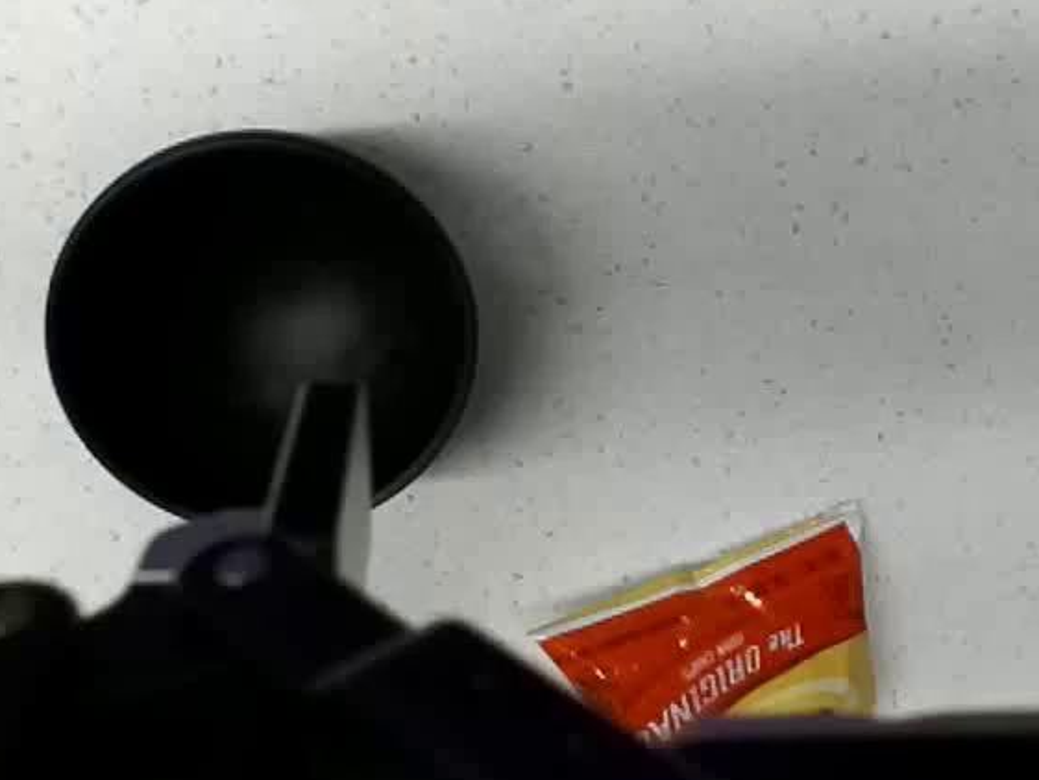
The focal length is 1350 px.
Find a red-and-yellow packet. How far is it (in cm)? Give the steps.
Location: (733, 623)
Edge pixels: (535, 641), (866, 608)
Apparent span = √((866 − 535)² + (641 − 608)²) = 333 px
Actual span ≈ 11.7 cm
Depth = focal length × actual span ÷ apparent span = 1350 × 11.7 ÷ 333 = 47.4 cm
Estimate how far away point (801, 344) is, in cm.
45.9
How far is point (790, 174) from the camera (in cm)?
43.9
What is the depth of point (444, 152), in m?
0.43
